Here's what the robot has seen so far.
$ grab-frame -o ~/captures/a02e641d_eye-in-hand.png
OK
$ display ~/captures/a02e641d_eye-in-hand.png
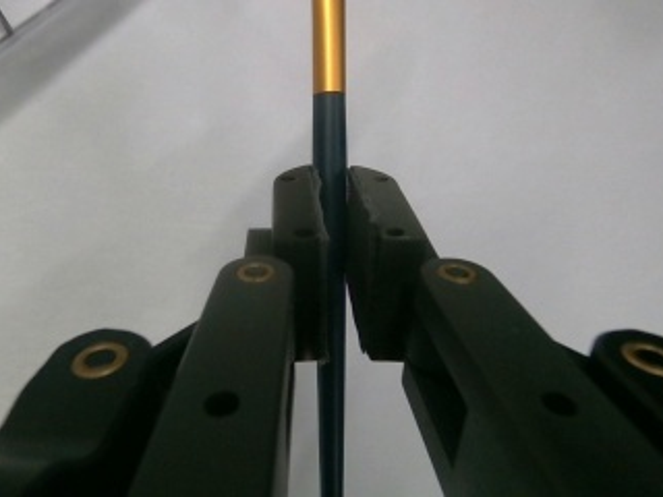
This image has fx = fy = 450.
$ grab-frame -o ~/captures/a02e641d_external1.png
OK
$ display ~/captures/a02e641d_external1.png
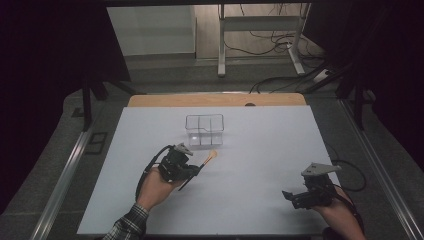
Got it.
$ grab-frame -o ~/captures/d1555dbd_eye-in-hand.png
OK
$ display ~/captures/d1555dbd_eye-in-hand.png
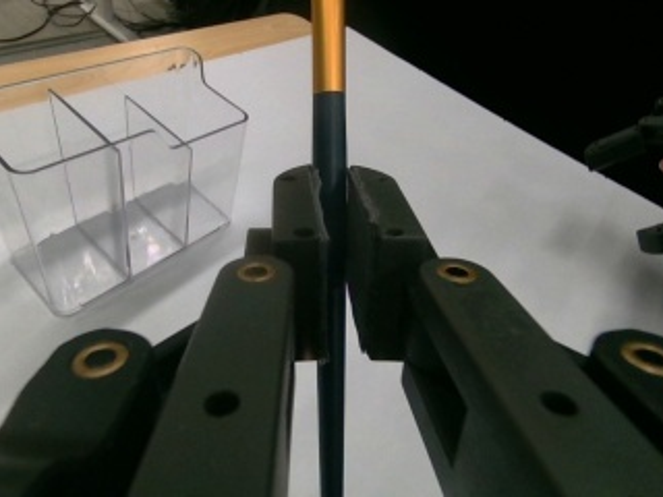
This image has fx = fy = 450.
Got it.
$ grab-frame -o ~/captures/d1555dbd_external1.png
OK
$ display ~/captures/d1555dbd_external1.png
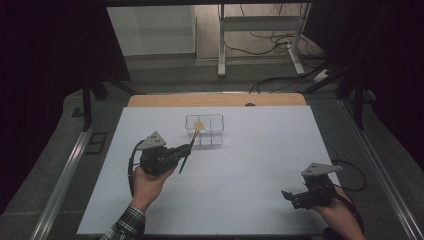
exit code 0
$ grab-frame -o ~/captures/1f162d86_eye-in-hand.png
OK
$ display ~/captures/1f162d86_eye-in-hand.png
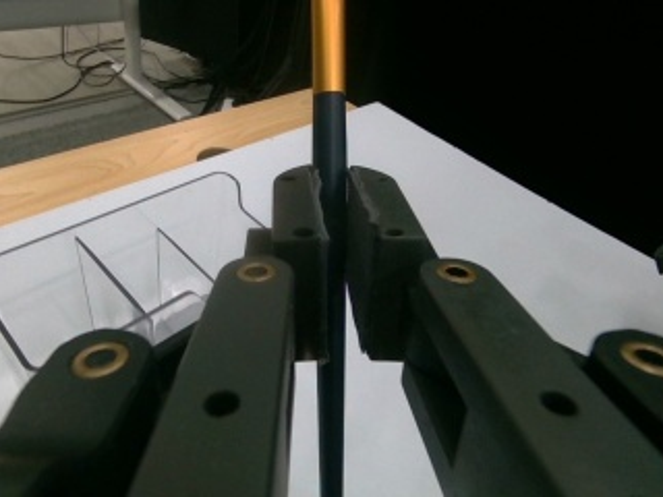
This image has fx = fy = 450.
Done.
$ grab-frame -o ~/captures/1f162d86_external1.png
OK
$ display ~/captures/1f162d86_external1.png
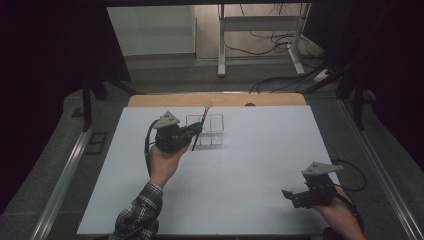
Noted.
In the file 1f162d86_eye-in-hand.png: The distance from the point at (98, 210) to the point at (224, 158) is 137 mm.
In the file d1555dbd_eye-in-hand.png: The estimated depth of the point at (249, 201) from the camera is 335 mm.
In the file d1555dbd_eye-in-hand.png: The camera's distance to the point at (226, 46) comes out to 535 mm.
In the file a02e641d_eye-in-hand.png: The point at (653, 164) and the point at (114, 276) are 249 mm apart.
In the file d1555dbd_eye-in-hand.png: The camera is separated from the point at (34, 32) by 1600 mm.
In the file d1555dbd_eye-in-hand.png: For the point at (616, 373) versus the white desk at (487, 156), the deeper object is the white desk at (487, 156).
